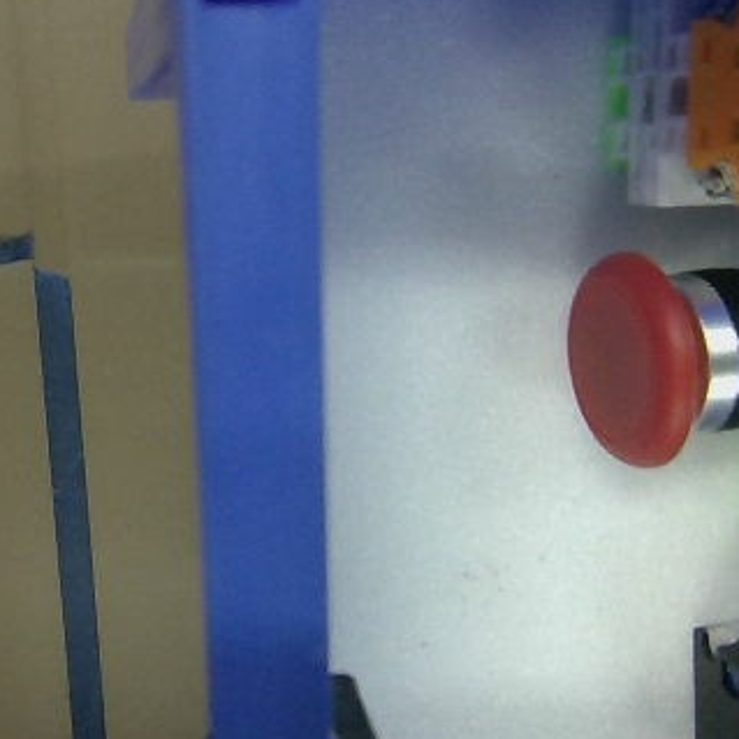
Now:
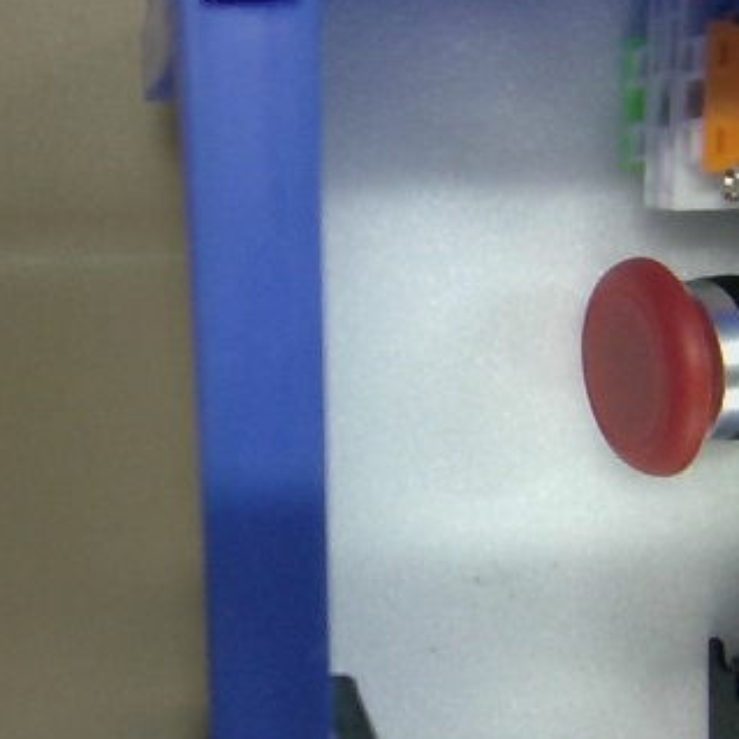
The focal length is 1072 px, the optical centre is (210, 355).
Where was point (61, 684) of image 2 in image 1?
out of view
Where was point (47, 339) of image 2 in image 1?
out of view
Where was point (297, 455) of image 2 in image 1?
moved
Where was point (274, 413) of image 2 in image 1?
moved
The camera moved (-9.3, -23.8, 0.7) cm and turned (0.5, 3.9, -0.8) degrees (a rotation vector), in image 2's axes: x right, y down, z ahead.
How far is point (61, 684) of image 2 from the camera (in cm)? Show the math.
Match in image 1: out of view, so can't triangulate
Depth by eye: about 26.7 cm
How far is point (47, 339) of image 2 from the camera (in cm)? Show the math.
Match in image 1: out of view, so can't triangulate
Depth by eye: about 25.2 cm
